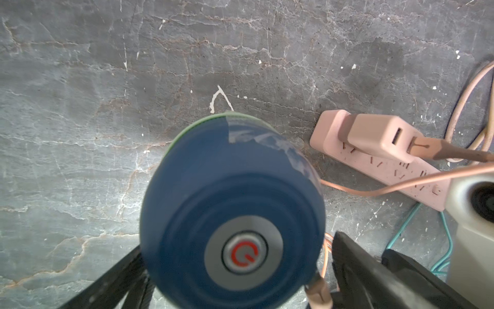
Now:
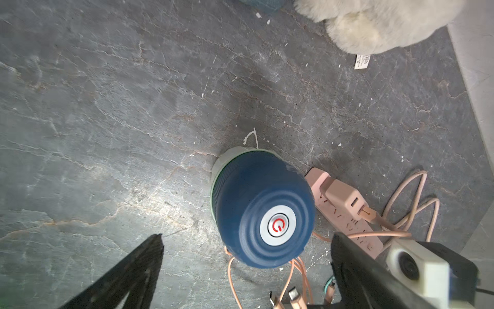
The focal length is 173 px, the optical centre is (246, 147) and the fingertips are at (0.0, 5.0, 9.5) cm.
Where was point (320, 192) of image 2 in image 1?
[340, 141]
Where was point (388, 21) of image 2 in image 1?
out of view
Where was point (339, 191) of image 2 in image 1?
[368, 130]
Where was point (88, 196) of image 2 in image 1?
[39, 242]
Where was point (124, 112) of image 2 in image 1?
[31, 126]
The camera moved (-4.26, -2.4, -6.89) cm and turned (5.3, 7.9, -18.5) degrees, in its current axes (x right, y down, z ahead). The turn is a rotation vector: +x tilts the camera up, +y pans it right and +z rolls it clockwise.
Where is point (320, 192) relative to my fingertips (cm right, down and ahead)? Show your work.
In image 1: (340, 141)
Lens distortion: small
Without the rotation = (340, 141) rotated by (-5.3, -7.9, 18.5) degrees = (307, 182)
Shift in x = 307 − 320 = -13 px
Pixels from centre = 307 − 246 = 61 px
Depth = (focal length × move right − pixels from centre × move ahead) ÷ shift = (173 × (-4.26) − 61 × (-6.89)) ÷ (-13) = (-736.98 − (-420.29)) ÷ (-13) = -316.69 ÷ (-13) = 24.4 cm
Right of the camera ≈ 10.5 cm
Down from the camera ≈ 5.9 cm
Offset = (right, down, depth) − fingertips = (10.5, 5.9, 24.4) − (0.0, 5.0, 9.5) = (10.5, 0.9, 14.9) cm
Would closing now pinch that exact spot? no
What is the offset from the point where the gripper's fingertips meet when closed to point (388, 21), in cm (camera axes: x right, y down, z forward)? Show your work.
In image 1: out of view, so can't triangulate
Estimated depth ≈ 18.6 cm
Right of the camera ≈ 15.4 cm
Down from the camera ≈ -12.8 cm
Offset = (right, down, depth) − fingertips = (15.4, -12.8, 18.6) − (0.0, 5.0, 9.5) = (15.4, -17.8, 9.1) cm
Would closing now pinch that exact spot? no
